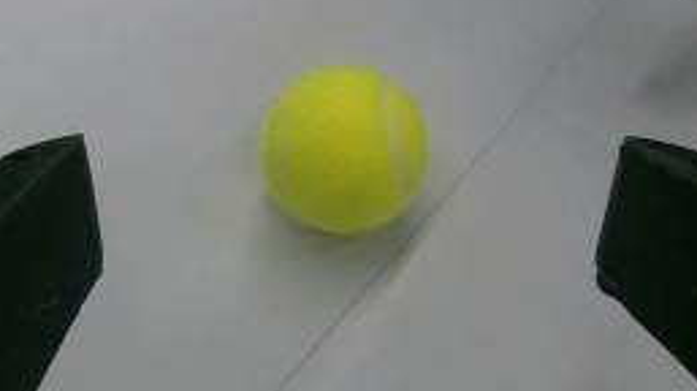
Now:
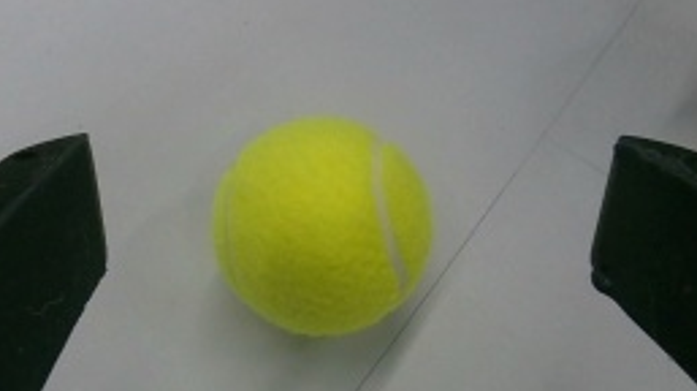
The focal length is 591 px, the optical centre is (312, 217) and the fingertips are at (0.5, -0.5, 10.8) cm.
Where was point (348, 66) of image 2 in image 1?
[363, 46]
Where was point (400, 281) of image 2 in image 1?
[404, 178]
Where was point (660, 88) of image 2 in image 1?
[625, 67]
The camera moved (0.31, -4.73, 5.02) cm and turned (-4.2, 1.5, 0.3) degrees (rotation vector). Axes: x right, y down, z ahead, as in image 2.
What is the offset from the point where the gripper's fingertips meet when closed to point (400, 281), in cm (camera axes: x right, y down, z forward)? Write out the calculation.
Match in image 1: (404, 178)
Lens distortion: small
Corrected for the turn = (404, 178) rotated by (4.2, -1.5, -0.3) degrees = (389, 134)
Parallax in y = 134 - 281 = -147 px
Pixels from centre = 134 - 217 = -83 px
Depth = (focal length * move down - pixels from centre * move ahead) / parallax = (591 * (-4.73) - (-83) * 5.02) / (-147) = (-2795.43 - (-416.66)) / (-147) = -2378.77 / (-147) = 16.2 cm
Right of the camera = (x - centre x) * depth / focal length = (400 - 312) * 16.2 / 591 = 2.4 cm
Down from the camera = (y - centre y) * depth / focal length = (281 - 217) * 16.2 / 591 = 1.8 cm
From the fingertips = (right, down, depth) - fingertips = (2.4, 1.8, 16.2) - (0.5, -0.5, 10.8) = (1.9, 2.3, 5.4) cm
Between the fingers? no
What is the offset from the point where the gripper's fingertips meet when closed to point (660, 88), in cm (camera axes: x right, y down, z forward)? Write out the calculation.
Match in image 1: (625, 67)
Lens distortion: small
Corrected for the turn = (625, 67) rotated by (4.2, -1.5, -0.3) degrees = (611, 21)
Parallax in y = 21 - 88 = -67 px
Pixels from centre = 21 - 217 = -196 px
Depth = (focal length * move down - pixels from centre * move ahead) / parallax = (591 * (-4.73) - (-196) * 5.02) / (-67) = (-2795.43 - (-983.92)) / (-67) = -1811.51 / (-67) = 27.0 cm
Right of the camera ≈ 16.1 cm
Down from the camera ≈ -6.0 cm
From the fingertips = (right, down, depth) - fingertips = (16.1, -6.0, 27.0) - (0.5, -0.5, 10.8) = (15.6, -5.5, 16.2) cm
Between the fingers? no
